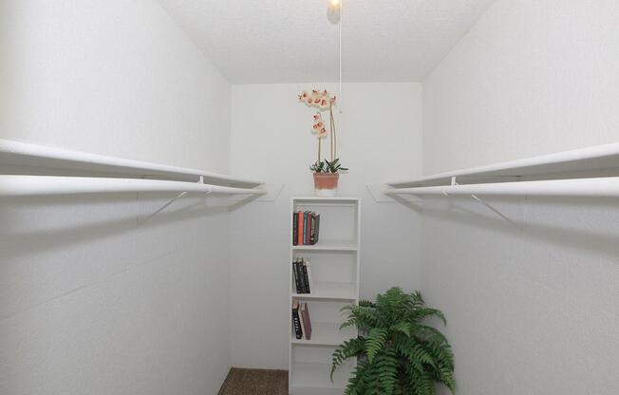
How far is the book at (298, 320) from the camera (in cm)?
232.2
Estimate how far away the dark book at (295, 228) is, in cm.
235.9
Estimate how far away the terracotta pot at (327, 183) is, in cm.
236.9
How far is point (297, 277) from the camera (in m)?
2.34
